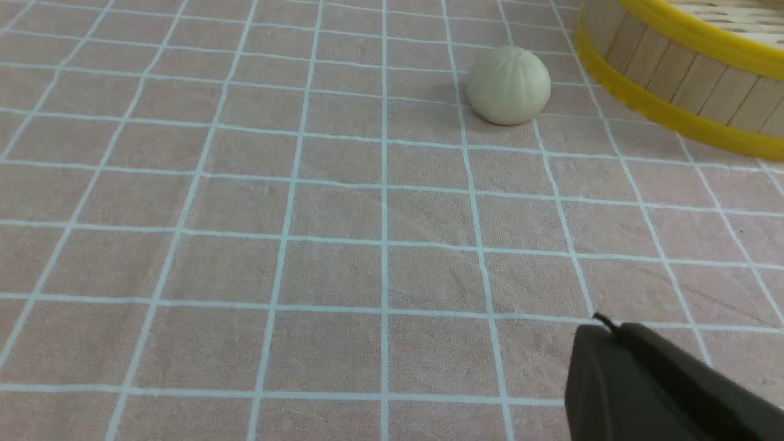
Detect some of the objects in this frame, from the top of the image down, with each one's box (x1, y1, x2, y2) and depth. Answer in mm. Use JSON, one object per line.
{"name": "yellow wooden round basket", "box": [576, 0, 784, 160], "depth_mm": 333}
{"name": "pale green round vegetable", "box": [467, 46, 551, 125], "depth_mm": 328}

